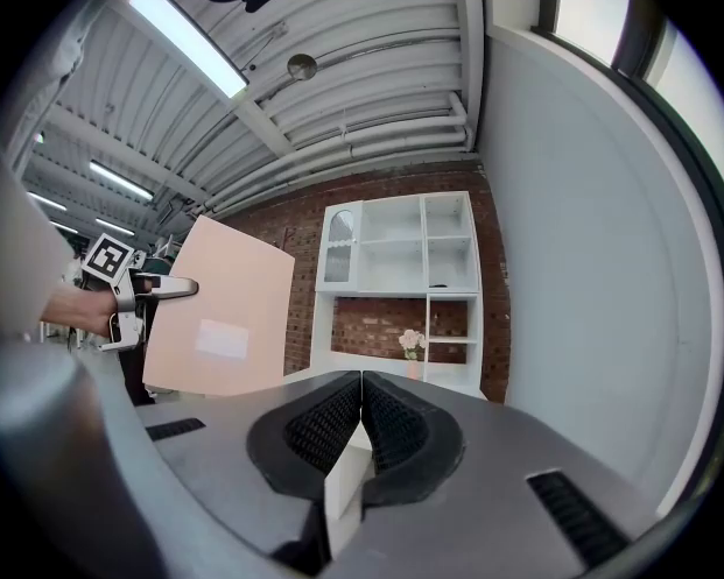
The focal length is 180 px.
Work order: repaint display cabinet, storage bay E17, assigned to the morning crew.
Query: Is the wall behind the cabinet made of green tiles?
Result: No, it's brown-red brick.
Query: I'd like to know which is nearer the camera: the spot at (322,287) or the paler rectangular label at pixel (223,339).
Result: paler rectangular label at pixel (223,339)
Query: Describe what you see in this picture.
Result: A fisheye view from a gripper shows a white shelving cabinet with pale flowers against a brick wall, a large pink panel on the left with a hand-worn device in front of it, and a metal ceiling with strip lights.
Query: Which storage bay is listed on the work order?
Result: The work order lists storage bay E17.
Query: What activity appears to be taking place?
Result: Someone seems to be handling a large pink board with a hand-worn gripper.
